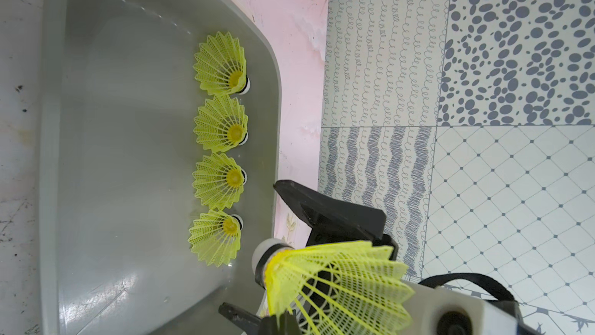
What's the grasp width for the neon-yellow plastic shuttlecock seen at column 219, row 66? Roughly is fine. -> ~6 centimeters.
